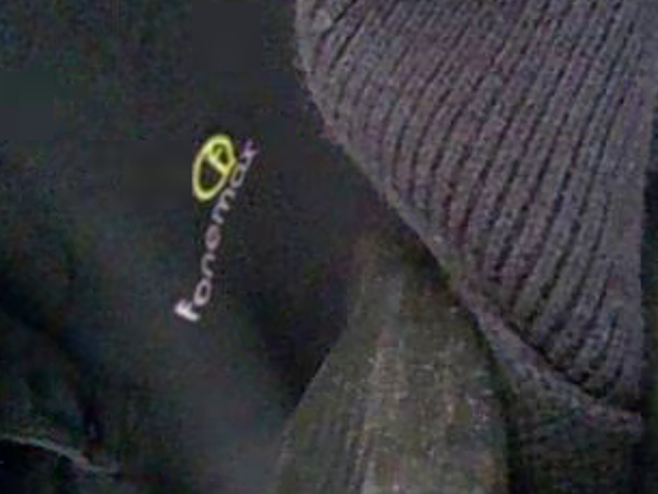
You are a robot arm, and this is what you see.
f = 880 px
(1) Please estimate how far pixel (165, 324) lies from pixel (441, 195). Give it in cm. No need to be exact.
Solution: My estimate is 24 centimetres.
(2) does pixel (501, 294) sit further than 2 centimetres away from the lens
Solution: Yes
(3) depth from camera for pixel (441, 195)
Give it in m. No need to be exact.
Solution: 0.06 metres.
